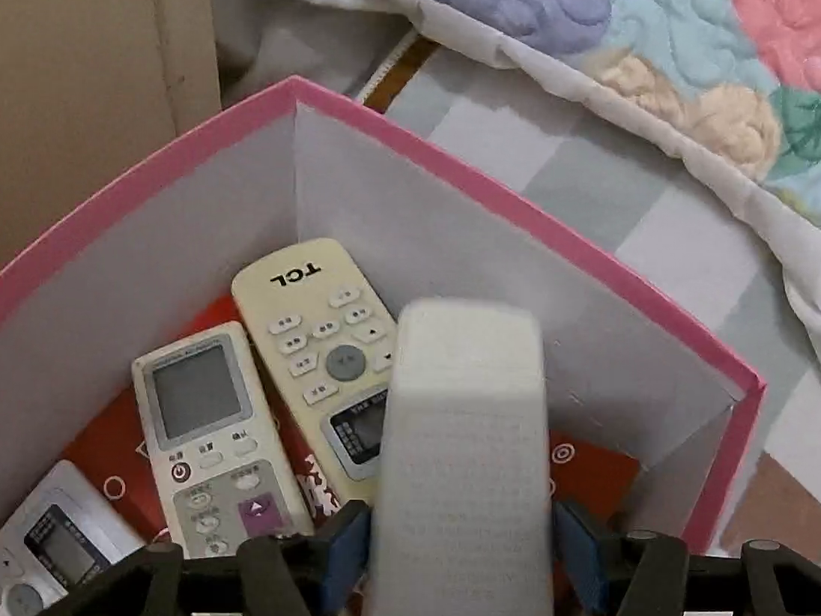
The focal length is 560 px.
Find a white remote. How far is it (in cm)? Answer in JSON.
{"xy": [460, 540], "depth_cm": 12.9}
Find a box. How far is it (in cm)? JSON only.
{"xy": [297, 161], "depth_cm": 21.2}
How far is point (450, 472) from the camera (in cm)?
13.9
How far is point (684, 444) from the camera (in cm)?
18.8
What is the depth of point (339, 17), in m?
0.269
